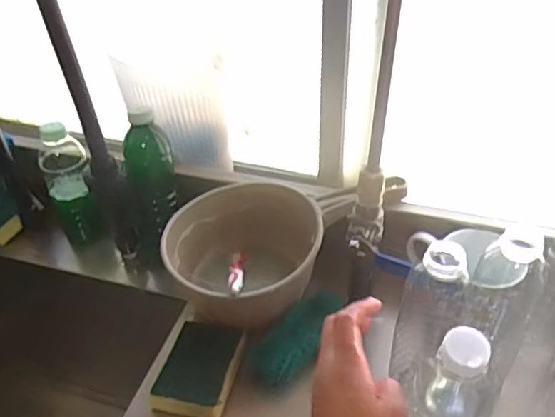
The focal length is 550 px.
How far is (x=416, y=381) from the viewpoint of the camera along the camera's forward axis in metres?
0.564

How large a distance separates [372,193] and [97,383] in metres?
0.649

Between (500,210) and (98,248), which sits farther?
(98,248)

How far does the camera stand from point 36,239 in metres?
0.759

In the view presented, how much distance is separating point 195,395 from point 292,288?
15.9 centimetres

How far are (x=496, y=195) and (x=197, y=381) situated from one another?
1.285 feet

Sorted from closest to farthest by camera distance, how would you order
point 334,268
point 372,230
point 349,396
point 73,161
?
1. point 349,396
2. point 372,230
3. point 334,268
4. point 73,161

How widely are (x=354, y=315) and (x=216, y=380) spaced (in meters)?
0.205

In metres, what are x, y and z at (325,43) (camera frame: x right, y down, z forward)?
(0.055, -0.189, 0.633)

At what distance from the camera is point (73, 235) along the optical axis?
0.756 meters

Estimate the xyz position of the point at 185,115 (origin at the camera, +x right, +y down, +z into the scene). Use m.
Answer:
(-0.117, -0.119, 0.702)

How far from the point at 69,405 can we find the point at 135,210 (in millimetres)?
423

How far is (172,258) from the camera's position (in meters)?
0.631

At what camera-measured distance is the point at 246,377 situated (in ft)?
1.913

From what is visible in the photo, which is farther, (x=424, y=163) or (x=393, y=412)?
(x=424, y=163)

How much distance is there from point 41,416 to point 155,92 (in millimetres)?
579

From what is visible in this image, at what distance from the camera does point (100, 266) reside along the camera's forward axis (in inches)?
30.56

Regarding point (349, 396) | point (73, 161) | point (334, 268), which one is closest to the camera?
point (349, 396)

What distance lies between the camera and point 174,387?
1.799 feet

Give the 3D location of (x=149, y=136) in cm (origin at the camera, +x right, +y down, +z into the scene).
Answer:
(-15.1, -8.5, 64.9)

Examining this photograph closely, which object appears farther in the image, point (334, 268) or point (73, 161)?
point (73, 161)

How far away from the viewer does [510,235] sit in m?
0.463

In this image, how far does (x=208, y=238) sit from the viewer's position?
67.9 cm
